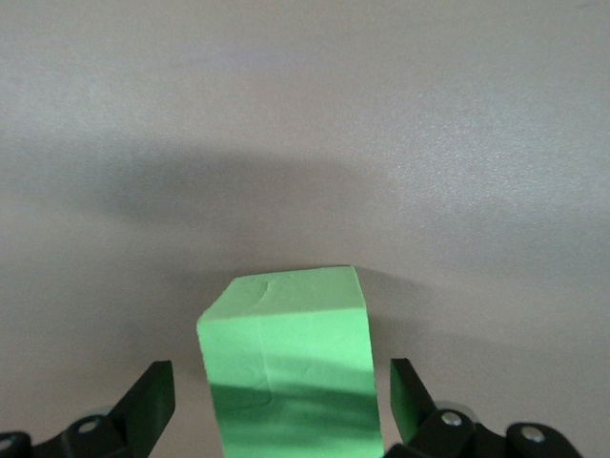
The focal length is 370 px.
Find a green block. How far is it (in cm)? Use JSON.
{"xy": [284, 339], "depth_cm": 12.6}
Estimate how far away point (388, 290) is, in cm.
18.1
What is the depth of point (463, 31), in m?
0.16
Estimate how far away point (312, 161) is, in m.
0.17
